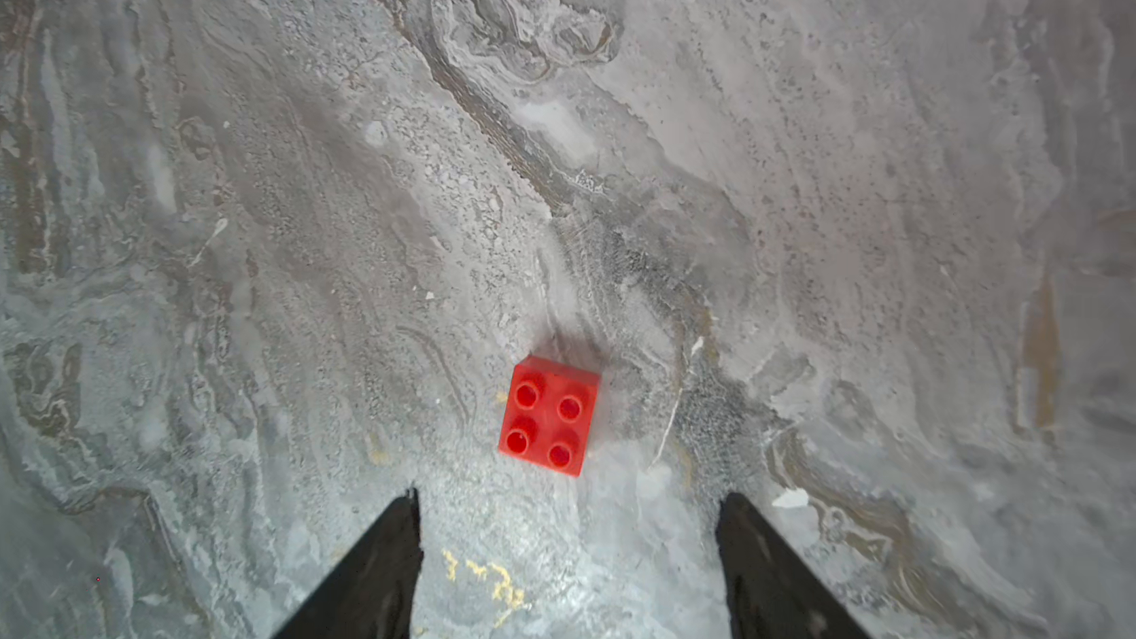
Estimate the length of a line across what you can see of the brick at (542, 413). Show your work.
Physical span ≈ 3.1 cm
Edge pixels: (506, 406), (590, 424)
Span in the image = sqrt((590 - 506)^2 + (424 - 406)^2) = 86 px
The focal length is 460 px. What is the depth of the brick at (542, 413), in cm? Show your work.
Distance from the camera = focal length * physical span / span in the image = 460 * 3.1 / 86 = 16.6 cm
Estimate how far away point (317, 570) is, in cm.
20.1
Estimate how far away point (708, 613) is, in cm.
17.3
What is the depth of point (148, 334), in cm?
21.7
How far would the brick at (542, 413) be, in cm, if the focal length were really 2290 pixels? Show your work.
Distance from the camera = focal length * physical span / span in the image = 2290 * 3.1 / 86 = 82.5 cm
